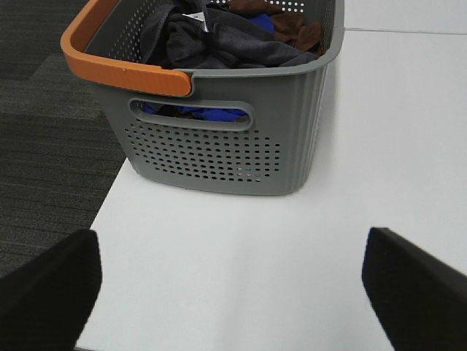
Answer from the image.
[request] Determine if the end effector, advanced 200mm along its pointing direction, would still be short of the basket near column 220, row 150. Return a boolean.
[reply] True
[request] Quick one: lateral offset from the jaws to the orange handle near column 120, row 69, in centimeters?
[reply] Left 9.2cm.
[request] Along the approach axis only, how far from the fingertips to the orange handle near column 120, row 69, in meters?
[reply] 0.215m.
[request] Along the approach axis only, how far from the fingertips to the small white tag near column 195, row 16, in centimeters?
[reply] 36.0cm.
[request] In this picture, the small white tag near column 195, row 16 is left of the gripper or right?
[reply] Left.
